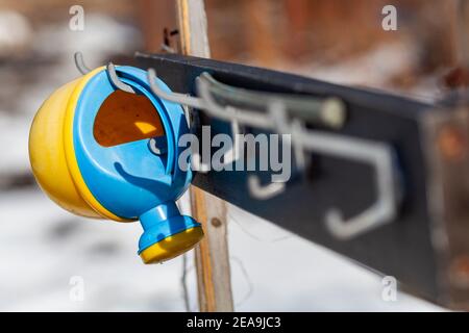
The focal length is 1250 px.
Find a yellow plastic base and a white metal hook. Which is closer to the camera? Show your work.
Yellow plastic base: pixel (172, 246), depth ≈ 99.1 cm
White metal hook: pixel (381, 181), depth ≈ 73.1 cm
Depths: 73.1 < 99.1
Closer to the camera: white metal hook
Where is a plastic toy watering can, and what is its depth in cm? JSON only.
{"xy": [117, 158], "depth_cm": 99.4}
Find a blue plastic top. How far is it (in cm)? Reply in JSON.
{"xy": [129, 160], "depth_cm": 100.2}
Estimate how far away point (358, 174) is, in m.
0.757
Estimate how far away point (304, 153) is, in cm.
80.2
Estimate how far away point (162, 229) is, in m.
0.991
